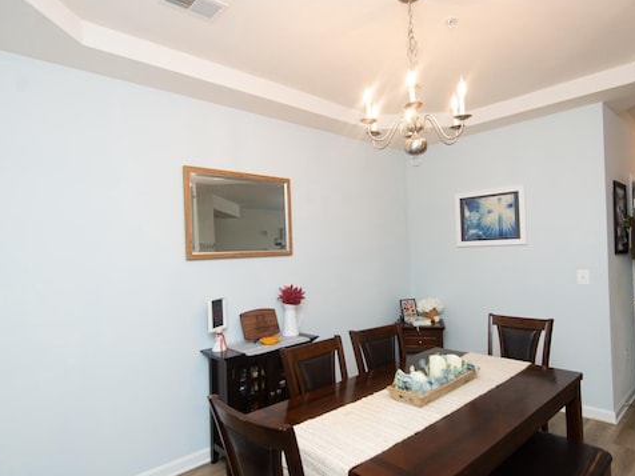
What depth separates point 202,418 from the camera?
2741mm

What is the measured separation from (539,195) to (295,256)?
6.95 feet

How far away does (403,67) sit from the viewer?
269 centimetres

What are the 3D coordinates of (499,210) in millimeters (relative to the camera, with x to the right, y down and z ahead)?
(1650, -251, 3561)

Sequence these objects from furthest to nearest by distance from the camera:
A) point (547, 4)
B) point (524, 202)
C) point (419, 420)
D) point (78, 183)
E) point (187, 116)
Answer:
point (524, 202) → point (187, 116) → point (78, 183) → point (547, 4) → point (419, 420)

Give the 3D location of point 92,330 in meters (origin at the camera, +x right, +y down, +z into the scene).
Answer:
(-1.26, 0.52, 2.35)

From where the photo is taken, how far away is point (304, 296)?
3310 mm

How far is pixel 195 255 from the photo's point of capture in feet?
8.95

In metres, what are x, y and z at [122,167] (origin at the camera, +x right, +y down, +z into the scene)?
(-1.16, -0.42, 2.50)

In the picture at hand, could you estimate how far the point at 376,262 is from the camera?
155 inches

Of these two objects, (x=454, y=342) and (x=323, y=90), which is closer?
(x=323, y=90)

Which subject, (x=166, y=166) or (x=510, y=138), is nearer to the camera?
(x=166, y=166)

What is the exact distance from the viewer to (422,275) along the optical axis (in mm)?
4177

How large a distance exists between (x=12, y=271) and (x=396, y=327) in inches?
83.5

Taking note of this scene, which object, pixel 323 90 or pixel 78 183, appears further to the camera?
pixel 323 90

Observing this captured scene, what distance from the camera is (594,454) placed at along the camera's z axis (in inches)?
67.5

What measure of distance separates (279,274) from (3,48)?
80.6 inches

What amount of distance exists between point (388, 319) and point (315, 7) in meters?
2.86

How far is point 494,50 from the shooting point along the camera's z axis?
245cm

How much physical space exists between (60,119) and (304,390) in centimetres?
196

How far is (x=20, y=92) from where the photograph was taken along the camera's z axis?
2.20 meters

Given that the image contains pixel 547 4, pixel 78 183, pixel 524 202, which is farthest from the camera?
pixel 524 202

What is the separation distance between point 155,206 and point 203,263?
480mm
